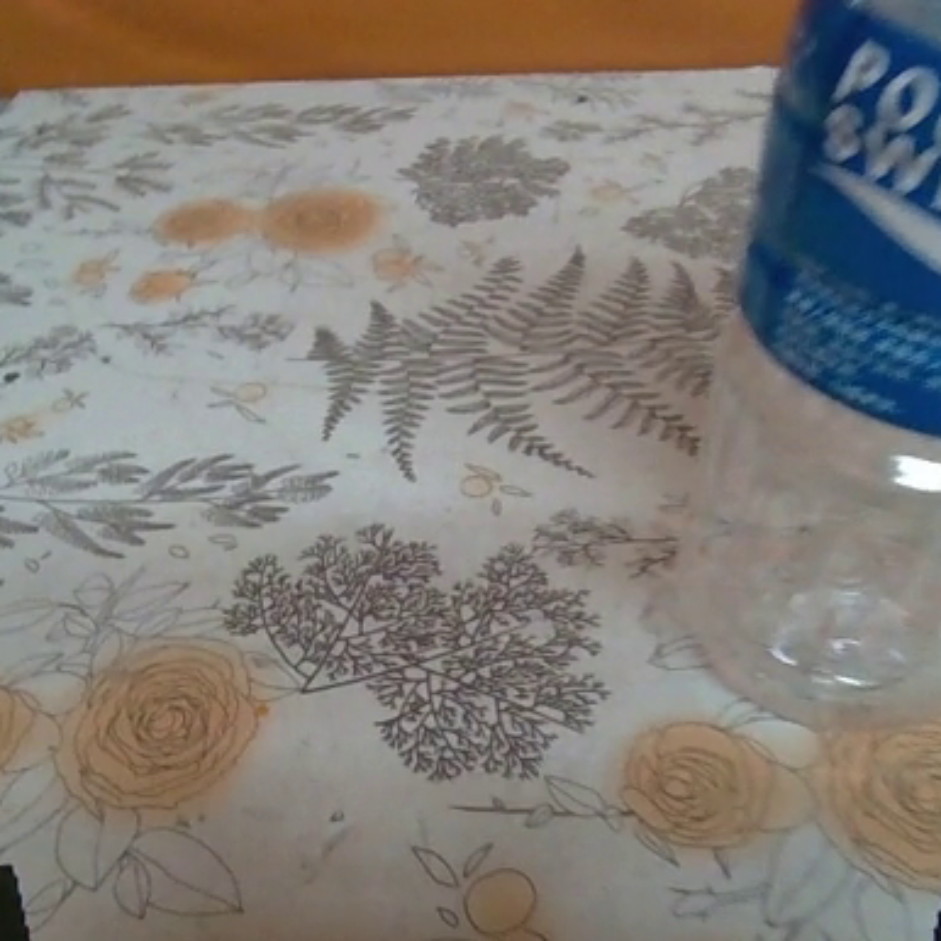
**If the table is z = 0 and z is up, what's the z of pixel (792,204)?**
About 9.5cm.

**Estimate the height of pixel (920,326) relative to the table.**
About 8.8cm.

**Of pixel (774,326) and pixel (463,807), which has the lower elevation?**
Pixel (463,807).

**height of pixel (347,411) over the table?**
About 0.0cm.

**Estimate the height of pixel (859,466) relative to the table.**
About 6.3cm.

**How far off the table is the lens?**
About 16.1cm.

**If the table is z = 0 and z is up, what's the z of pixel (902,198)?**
About 10.3cm.

